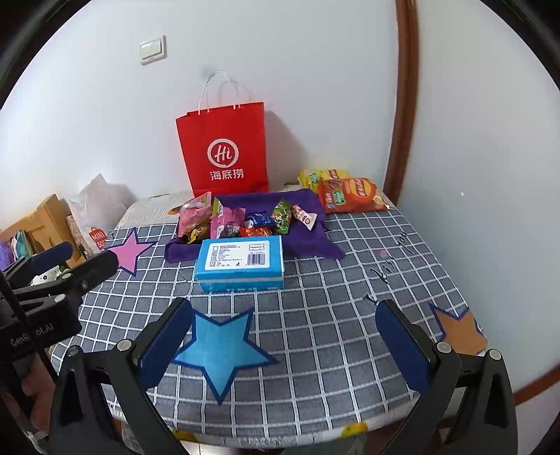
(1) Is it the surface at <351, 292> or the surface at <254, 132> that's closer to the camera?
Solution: The surface at <351, 292>.
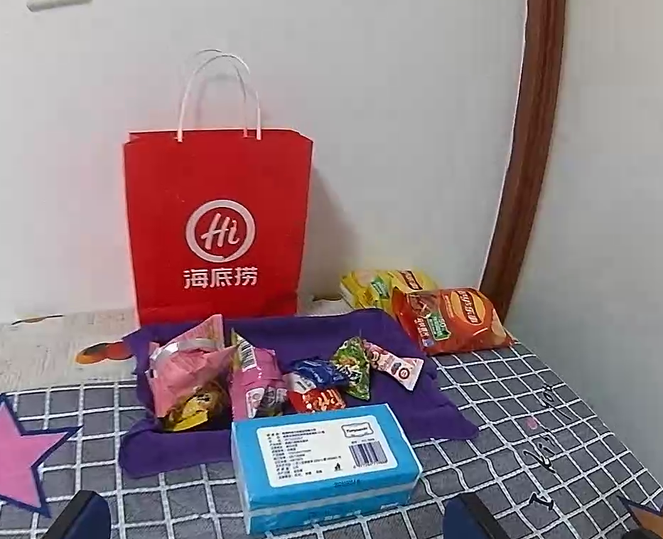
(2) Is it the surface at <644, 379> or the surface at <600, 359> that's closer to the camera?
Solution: The surface at <644, 379>.
